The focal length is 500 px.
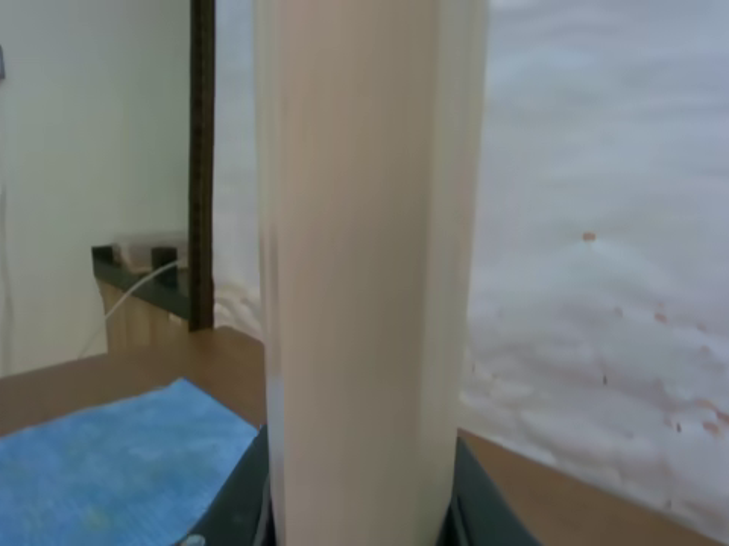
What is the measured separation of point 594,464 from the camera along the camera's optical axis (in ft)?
1.647

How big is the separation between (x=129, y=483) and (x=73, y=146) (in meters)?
1.331

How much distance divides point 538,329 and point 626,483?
167mm

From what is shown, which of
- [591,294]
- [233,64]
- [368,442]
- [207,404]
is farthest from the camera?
[233,64]

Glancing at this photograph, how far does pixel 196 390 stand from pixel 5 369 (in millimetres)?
1118

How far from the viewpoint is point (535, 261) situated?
531mm

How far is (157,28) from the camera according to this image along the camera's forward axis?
160.7 centimetres

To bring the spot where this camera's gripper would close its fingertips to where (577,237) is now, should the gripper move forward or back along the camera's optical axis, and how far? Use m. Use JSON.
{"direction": "forward", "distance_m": 0.399}

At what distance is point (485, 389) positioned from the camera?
58.3cm

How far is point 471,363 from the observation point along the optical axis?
594 millimetres

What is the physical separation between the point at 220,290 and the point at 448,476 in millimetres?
976

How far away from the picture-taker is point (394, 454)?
62 mm

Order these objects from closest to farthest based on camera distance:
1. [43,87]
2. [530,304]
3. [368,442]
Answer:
[368,442], [530,304], [43,87]

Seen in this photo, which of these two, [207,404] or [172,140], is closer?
[207,404]

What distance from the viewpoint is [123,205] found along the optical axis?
161.2 centimetres

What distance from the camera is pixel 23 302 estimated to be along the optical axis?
1.446 meters

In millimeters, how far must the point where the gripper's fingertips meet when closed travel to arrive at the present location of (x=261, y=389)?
635

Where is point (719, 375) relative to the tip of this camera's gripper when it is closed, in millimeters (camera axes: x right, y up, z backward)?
(303, -56, -325)

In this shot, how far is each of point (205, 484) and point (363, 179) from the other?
19.95 inches

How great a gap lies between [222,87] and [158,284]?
1.833 feet

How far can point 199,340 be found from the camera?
0.888 meters

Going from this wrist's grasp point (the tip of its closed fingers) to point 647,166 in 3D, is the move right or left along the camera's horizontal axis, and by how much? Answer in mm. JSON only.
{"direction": "right", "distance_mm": 257}

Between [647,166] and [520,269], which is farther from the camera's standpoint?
[520,269]

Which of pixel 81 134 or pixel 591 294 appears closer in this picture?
pixel 591 294

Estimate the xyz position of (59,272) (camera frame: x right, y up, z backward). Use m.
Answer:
(-0.939, 0.002, -1.506)

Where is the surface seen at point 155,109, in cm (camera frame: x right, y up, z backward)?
(-69.5, 54.4, -163.8)

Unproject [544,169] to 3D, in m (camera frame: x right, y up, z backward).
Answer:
(0.186, 0.107, -0.516)
